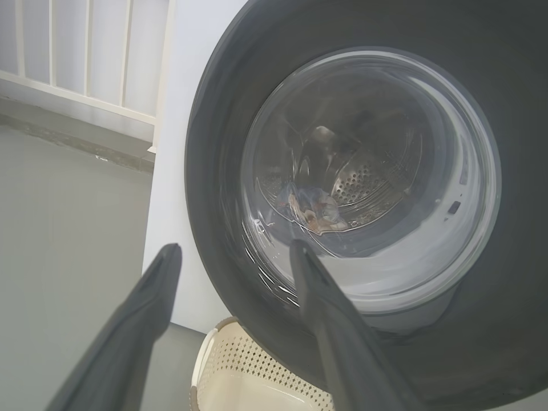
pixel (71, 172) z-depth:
1.028 m
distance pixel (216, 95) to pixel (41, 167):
1.053 m
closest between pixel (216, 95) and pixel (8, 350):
pixel (216, 95)
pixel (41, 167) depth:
0.988 m
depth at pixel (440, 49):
0.337 m
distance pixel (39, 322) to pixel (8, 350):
0.069 m
